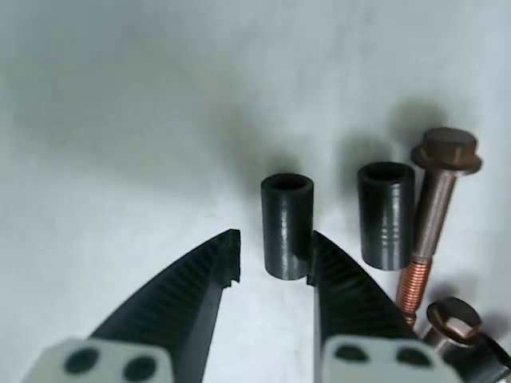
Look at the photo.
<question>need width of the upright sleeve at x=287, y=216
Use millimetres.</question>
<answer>It's about 17 mm across.</answer>
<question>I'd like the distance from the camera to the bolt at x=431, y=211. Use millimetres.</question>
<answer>Somewhere near 121 mm.</answer>
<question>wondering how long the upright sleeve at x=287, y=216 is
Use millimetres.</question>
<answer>I'd say 38 mm.</answer>
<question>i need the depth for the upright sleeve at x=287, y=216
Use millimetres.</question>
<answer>I'd say 117 mm.</answer>
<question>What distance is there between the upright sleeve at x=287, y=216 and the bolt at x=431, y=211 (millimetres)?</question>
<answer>I get 49 mm.</answer>
